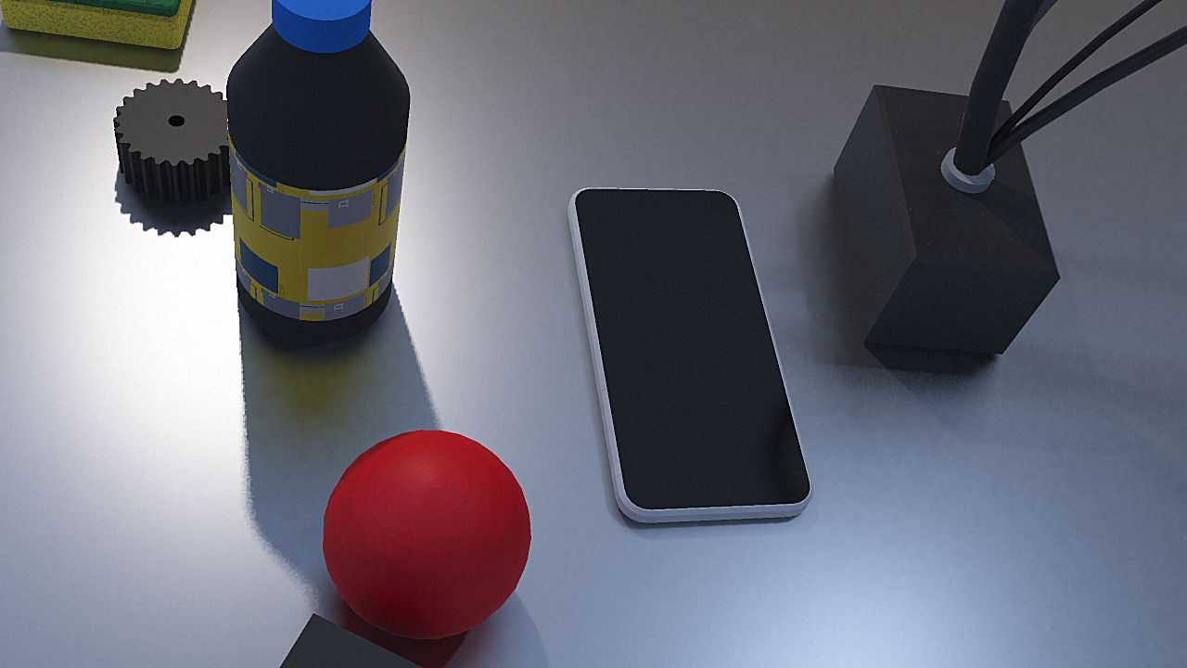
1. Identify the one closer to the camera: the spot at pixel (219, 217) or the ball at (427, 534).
the ball at (427, 534)
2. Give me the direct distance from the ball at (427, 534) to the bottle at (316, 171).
about 122 millimeters
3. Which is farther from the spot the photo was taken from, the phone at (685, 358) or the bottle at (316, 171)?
the phone
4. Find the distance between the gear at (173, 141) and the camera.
about 515 millimeters
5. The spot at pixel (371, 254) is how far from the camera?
about 472 millimeters
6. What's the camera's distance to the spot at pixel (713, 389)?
about 513 millimeters
